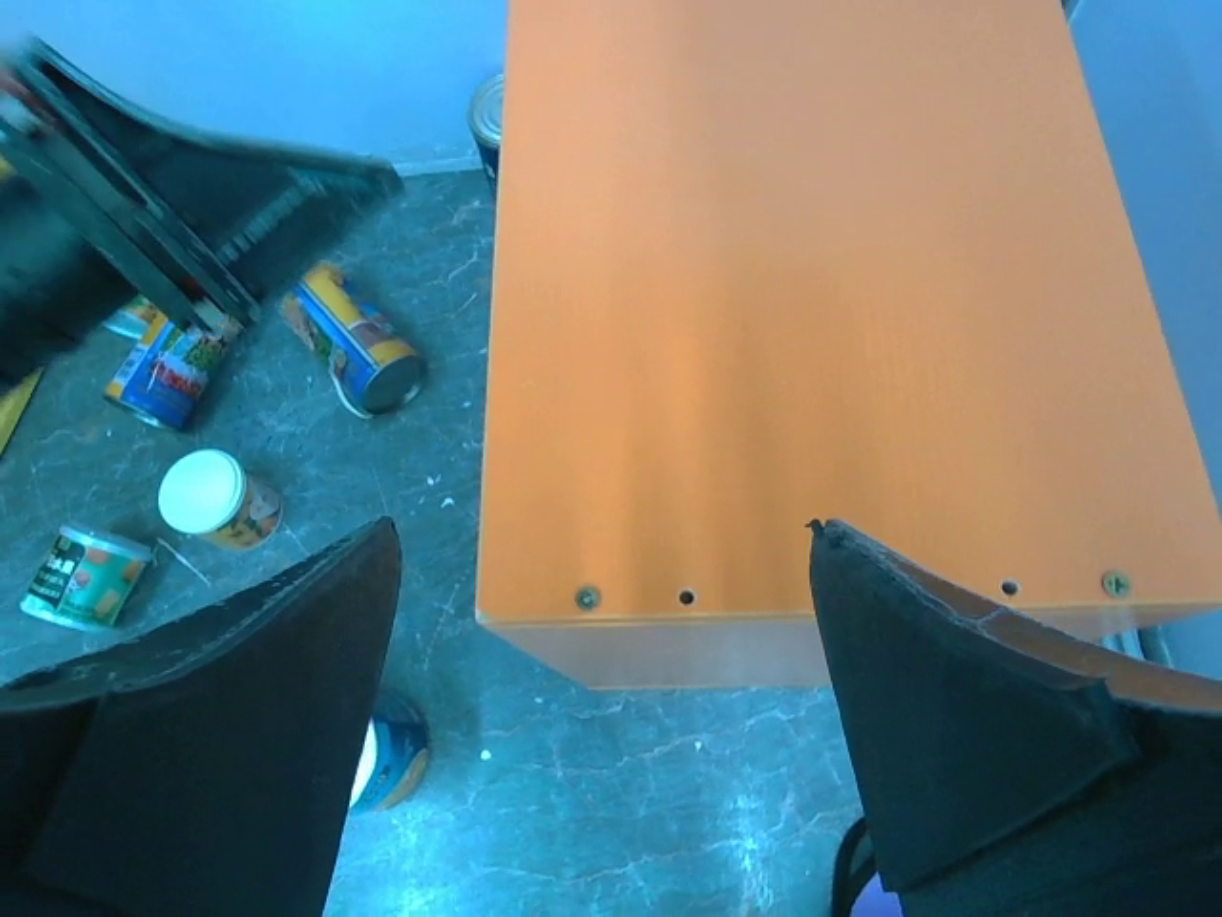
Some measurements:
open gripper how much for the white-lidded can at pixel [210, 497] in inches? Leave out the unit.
2.3

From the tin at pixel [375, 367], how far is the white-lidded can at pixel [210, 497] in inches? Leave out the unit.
6.3

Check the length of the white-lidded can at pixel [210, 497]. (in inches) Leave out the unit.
3.4

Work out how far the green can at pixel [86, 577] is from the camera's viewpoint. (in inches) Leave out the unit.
22.3

